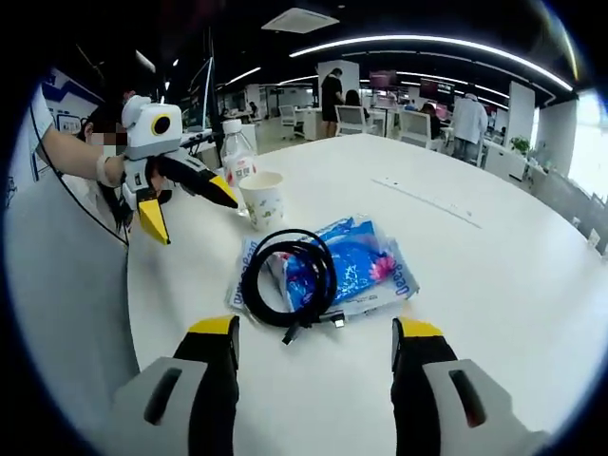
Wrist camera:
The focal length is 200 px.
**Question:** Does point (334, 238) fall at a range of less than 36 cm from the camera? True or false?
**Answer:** true

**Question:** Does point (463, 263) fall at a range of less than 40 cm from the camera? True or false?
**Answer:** true

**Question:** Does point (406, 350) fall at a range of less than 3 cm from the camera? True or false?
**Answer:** false

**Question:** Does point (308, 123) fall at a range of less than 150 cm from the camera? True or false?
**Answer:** false

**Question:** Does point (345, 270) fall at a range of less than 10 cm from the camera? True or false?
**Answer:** false

